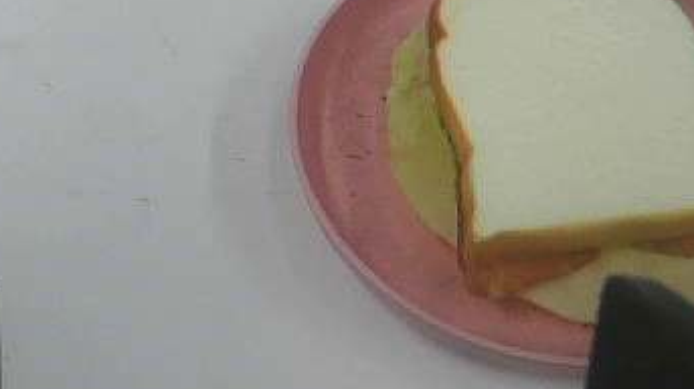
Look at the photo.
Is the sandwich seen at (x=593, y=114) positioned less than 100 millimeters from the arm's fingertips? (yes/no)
No
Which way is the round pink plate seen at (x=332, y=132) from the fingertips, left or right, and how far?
22 millimeters to the right
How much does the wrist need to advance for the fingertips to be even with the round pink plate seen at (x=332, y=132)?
279 millimeters
